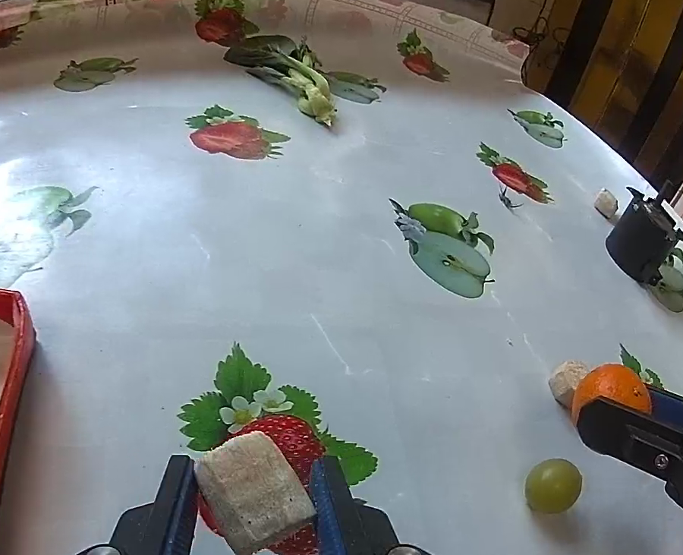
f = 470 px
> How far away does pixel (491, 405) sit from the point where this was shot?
22.2 cm.
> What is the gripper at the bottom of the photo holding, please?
A pale beige, block-shaped piece
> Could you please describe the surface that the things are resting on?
A pale, shiny tablecloth with fruit prints
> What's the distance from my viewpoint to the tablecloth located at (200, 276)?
22.9 cm.
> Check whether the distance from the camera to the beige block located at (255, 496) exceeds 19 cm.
No.
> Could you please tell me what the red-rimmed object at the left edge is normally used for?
It looks like a tray or container, which is normally used for holding or carrying things.
